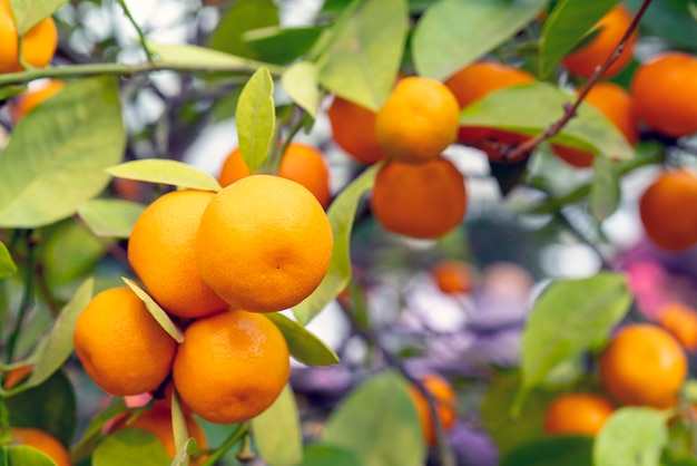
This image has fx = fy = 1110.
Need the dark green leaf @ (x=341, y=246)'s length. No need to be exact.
8 centimetres

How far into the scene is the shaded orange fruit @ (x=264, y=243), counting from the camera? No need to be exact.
40 centimetres

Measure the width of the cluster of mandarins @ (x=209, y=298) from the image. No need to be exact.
11 centimetres

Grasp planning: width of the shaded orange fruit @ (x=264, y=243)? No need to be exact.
5 centimetres

